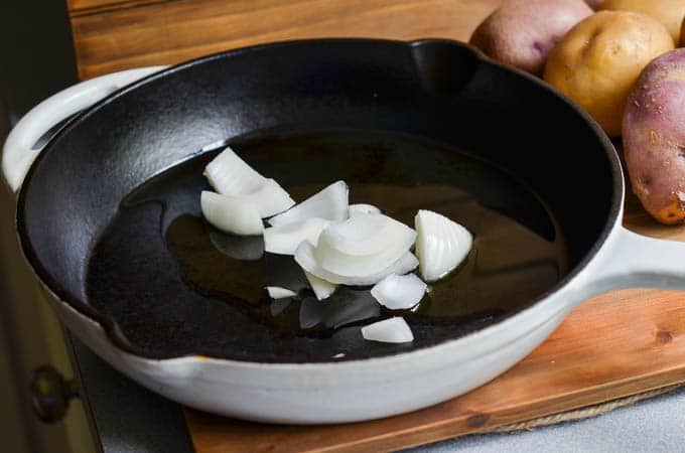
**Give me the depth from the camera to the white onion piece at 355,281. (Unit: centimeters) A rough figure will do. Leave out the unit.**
64

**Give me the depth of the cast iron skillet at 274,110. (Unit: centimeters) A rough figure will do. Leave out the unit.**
78

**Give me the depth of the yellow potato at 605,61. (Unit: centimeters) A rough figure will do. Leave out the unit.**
72

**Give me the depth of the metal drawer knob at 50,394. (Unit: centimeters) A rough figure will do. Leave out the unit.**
70

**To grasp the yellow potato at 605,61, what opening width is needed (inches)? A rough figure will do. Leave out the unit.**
2

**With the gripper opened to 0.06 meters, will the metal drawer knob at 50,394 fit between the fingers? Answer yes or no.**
Yes

